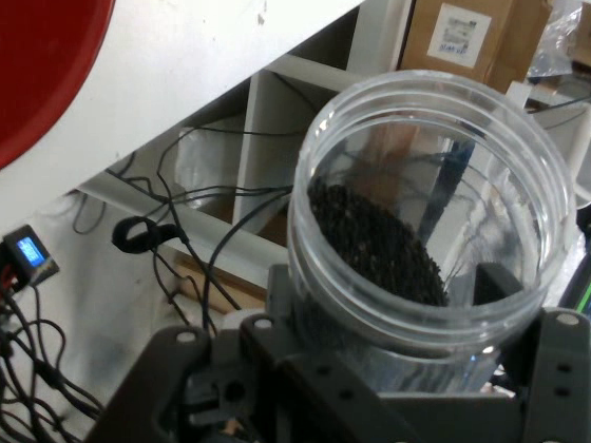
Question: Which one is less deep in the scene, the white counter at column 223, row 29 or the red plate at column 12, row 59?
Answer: the red plate

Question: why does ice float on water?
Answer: Ice floats because it is less dense than liquid water.

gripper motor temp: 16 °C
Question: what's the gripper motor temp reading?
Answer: The gripper motor temperature is 16 °C.

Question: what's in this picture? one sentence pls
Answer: A black gripper is holding a clear, open container with some dark, grainy material in it, next to a white surface with a round red object on it.

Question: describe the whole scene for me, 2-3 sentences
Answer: A clear plastic container with dark granules in it is held in a black gripper. At the upper left is a white surface with a round red item on it. Behind and below there are black cables, white shelving, cardboard boxes and a small device with a lit blue screen.

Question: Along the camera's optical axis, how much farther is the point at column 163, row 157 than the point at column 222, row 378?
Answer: ~130.6 centimeters

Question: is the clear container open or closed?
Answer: It's open, with no lid on it.

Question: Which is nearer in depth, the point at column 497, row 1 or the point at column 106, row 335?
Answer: the point at column 497, row 1

